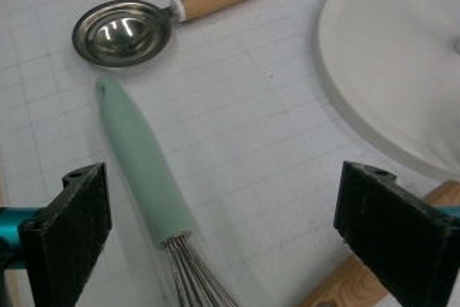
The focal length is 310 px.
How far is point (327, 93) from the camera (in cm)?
21.3
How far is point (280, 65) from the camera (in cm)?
22.7
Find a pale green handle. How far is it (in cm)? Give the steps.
Location: (134, 144)
Endpoints: (119, 166), (159, 148)
Size in pixels = sqrt((159 - 119)**2 + (166 - 148)**2) = 44 px
True size ~ 2.7 cm
Depth = focal length * true size / size in pixels = 310 * 2.7 / 44 = 19.0 cm
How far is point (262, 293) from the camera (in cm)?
16.4
